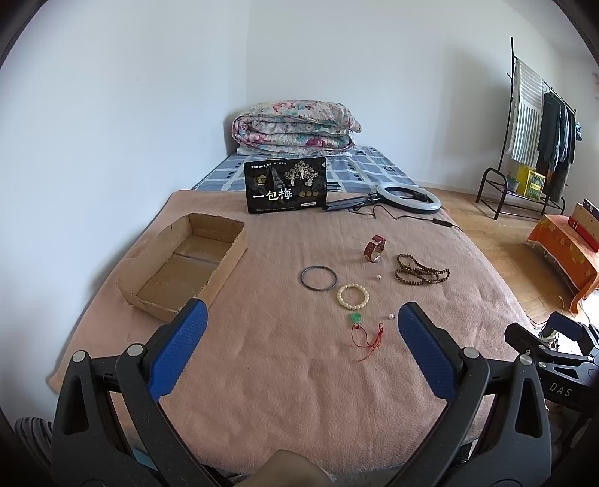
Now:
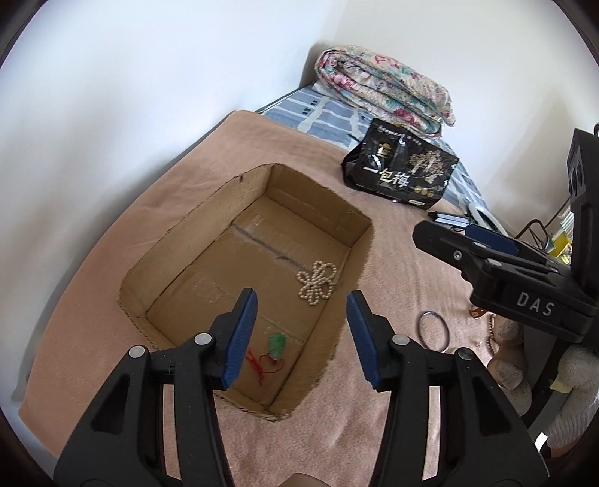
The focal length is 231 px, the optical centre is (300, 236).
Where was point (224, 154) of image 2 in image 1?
[170, 221]
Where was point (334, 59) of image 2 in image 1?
[243, 123]
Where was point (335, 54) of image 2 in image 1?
[243, 119]
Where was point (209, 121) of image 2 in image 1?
[158, 204]
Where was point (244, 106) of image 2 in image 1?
[181, 187]
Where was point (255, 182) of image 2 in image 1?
[182, 228]
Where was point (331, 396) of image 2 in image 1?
[231, 323]
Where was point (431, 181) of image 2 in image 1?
[310, 184]
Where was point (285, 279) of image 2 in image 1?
[203, 270]
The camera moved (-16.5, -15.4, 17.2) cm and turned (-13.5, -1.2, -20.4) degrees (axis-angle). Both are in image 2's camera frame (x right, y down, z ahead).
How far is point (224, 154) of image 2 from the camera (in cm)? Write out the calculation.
Same point in image 1: (170, 221)
Lens distortion: too large to triangulate
Depth by eye ≈ 39.4 cm
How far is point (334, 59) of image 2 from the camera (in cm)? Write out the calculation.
Same point in image 1: (243, 123)
Lens distortion: too large to triangulate
Depth by eye ≈ 81.5 cm
